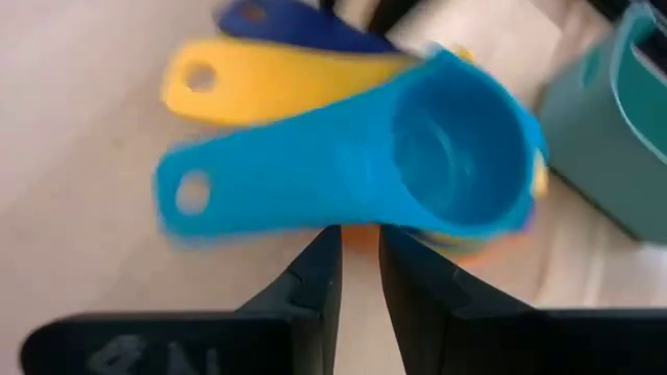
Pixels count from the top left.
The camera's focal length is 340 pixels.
### hey which is further back, the spot at (269,270) or the spot at (633,203)
1. the spot at (269,270) 2. the spot at (633,203)
2

### the depth at the spot at (20,182)?
1. 28 millimetres 2. 60 millimetres 3. 13 millimetres 4. 129 millimetres
4

### which one closer to camera, the spot at (530,65) or the spot at (438,138)?
1. the spot at (438,138) 2. the spot at (530,65)
1

### what is distance between the spot at (530,65) and the spot at (417,38)
1. 46 millimetres 2. 98 millimetres
2

### How far is the spot at (417,38) from me, looking through this camera?
1. 125 millimetres 2. 218 millimetres 3. 72 millimetres 4. 379 millimetres
2

### How far does the spot at (596,297) lie from the point of view of this shot?
1. 211 millimetres 2. 103 millimetres 3. 50 millimetres
1

### If you stretched a string from the spot at (269,270) straight to the spot at (596,297), how long would it be?
1. 207 millimetres 2. 120 millimetres
1

### what is distance between the spot at (633,203) and the spot at (20,182)
1. 167 millimetres 2. 321 millimetres
2

